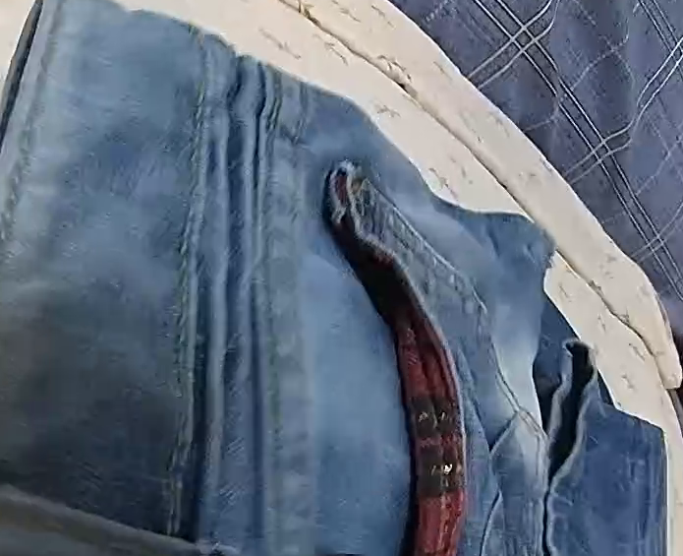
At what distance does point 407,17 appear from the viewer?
1.523 feet

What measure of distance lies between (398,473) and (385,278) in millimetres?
50

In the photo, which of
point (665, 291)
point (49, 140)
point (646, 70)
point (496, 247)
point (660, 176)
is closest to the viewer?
point (49, 140)

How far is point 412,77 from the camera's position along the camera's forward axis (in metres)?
0.400

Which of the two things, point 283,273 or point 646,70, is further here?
point 646,70

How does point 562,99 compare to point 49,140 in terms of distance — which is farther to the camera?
point 562,99

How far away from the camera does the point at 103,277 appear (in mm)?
90

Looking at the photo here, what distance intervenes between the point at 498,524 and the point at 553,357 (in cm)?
11.2

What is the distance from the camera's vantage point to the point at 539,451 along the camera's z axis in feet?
0.745

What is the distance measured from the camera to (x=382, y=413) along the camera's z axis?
0.142 meters

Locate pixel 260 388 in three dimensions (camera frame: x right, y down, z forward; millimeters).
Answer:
(-15, 20, 109)

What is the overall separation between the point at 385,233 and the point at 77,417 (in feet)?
0.363

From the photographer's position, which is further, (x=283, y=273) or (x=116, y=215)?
(x=283, y=273)

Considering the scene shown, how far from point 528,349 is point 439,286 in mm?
89

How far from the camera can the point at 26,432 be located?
0.069 meters

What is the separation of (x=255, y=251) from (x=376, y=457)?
54mm

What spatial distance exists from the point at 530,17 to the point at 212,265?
48.4 cm

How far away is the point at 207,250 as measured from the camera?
4.43 inches

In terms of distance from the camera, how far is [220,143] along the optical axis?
12.9cm

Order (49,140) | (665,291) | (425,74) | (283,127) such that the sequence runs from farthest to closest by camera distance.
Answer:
(665,291) → (425,74) → (283,127) → (49,140)

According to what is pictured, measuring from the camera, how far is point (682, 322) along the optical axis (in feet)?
2.426

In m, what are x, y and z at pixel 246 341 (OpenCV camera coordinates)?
(-0.018, 0.012, 0.111)

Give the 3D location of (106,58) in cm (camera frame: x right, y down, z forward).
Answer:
(-4.6, -4.8, 11.4)
